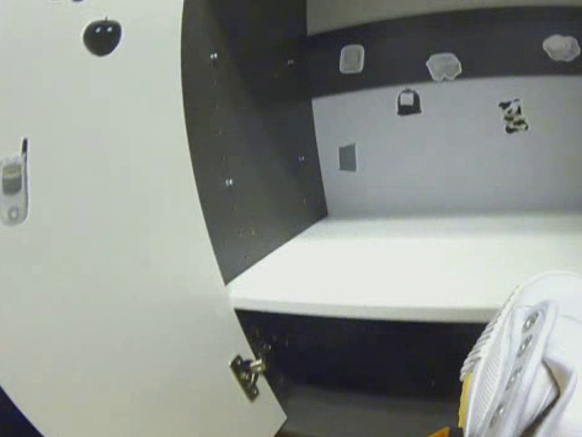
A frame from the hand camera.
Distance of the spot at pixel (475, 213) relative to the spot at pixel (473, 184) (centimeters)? I get 4.9 cm.
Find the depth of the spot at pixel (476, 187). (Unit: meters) Looks like 0.495 m.
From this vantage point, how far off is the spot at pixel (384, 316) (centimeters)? The spot at pixel (384, 316) sits about 29.9 cm away.
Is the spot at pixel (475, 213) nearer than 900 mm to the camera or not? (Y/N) Y
